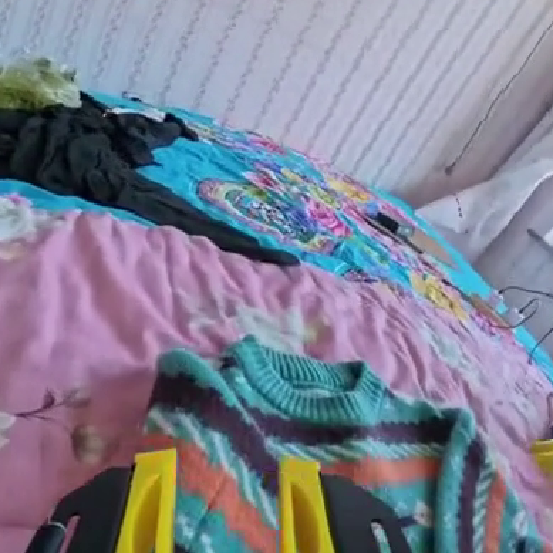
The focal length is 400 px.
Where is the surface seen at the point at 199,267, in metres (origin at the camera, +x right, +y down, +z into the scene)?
(-0.104, -0.014, 0.562)

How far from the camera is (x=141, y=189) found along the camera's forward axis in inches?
28.30

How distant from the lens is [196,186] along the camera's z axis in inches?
35.08

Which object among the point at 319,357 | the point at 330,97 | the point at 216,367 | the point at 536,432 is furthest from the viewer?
the point at 330,97

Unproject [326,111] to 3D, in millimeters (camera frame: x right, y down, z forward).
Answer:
(233, -783, 1895)

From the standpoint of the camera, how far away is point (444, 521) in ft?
1.091

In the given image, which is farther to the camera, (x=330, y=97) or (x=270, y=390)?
(x=330, y=97)

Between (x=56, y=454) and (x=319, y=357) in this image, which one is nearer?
(x=56, y=454)

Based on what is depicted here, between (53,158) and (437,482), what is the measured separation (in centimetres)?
76.9

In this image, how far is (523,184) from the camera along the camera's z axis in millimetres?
2045

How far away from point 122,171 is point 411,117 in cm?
169.5

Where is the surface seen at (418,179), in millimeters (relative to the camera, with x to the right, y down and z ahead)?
(762, -570, 2220)

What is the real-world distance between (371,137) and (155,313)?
6.130 feet

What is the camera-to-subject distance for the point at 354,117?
1945mm

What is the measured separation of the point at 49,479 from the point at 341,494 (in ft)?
0.749

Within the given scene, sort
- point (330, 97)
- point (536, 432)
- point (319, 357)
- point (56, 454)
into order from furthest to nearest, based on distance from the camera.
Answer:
point (330, 97), point (536, 432), point (319, 357), point (56, 454)

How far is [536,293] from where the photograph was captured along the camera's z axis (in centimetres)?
202.1

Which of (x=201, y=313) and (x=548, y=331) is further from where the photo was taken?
(x=548, y=331)

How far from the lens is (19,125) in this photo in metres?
0.690

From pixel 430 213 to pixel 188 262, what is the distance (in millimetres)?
1832

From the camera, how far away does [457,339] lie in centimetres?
86.9

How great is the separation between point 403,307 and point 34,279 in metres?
0.683

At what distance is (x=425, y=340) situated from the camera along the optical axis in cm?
73.3
